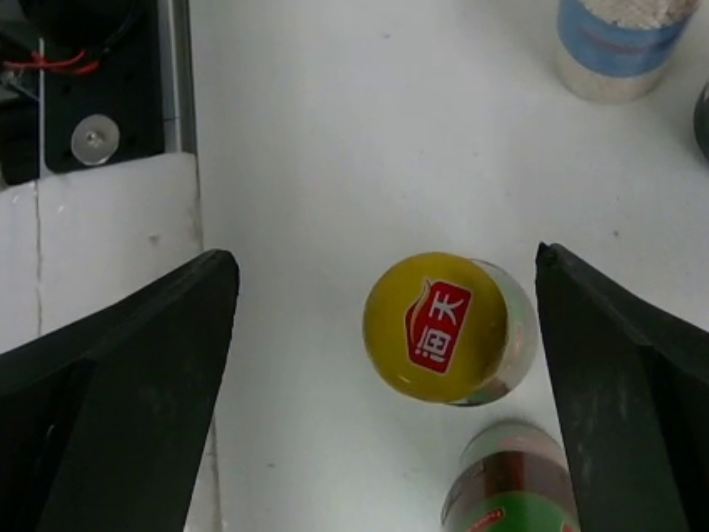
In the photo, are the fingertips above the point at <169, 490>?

yes

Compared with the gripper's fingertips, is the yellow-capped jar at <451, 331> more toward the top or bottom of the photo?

bottom

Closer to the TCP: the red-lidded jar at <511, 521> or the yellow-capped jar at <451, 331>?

yellow-capped jar

